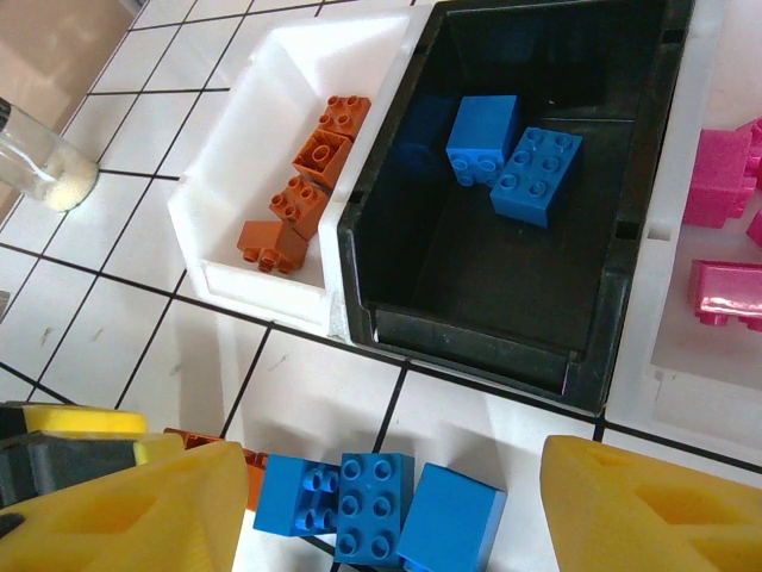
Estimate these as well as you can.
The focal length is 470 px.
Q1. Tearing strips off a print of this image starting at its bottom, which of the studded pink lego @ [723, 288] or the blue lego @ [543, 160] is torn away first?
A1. The studded pink lego.

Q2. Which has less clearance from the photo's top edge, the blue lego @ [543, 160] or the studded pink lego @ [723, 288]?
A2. The blue lego.

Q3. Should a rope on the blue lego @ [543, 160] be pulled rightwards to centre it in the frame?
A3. No.

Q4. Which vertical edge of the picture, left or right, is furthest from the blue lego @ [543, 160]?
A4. Left.

